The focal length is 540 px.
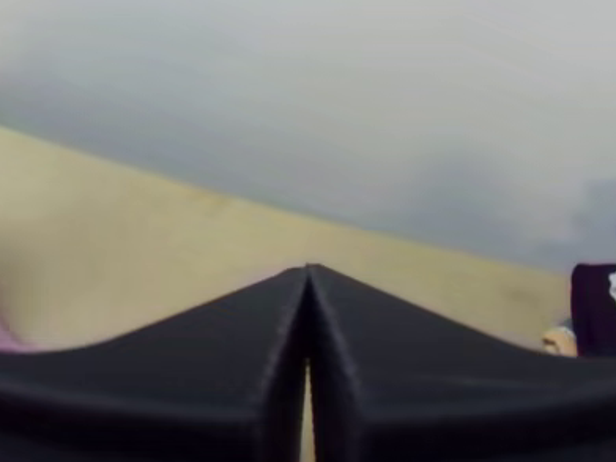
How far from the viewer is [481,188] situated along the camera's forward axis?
54.0 cm

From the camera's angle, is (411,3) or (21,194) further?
(21,194)

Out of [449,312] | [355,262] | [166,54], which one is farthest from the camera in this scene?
[166,54]

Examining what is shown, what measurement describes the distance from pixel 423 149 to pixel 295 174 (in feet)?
0.485

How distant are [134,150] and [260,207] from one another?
9.21 inches

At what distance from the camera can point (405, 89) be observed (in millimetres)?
506

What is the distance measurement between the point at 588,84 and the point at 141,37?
0.479m

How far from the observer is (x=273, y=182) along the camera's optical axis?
2.031 feet

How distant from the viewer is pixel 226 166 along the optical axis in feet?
2.062

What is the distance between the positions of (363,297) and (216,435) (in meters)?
0.044

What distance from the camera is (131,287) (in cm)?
42.6

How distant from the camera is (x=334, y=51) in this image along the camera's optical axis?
1.665 ft

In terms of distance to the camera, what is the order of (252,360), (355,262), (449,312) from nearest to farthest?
(252,360)
(449,312)
(355,262)

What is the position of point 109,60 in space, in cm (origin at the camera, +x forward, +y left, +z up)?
(59.7, 24.1, 19.8)

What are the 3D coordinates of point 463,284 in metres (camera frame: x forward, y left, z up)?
(0.451, -0.133, -0.049)

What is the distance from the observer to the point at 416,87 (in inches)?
19.75

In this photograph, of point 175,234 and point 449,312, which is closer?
point 449,312

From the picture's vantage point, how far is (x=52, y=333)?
376 mm

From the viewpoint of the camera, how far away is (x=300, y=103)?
55.2 cm

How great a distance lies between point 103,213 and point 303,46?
0.846 feet

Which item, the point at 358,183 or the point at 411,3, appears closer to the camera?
the point at 411,3

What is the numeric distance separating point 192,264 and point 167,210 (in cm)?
8.3

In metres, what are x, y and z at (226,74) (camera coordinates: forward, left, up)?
(0.560, 0.089, 0.166)
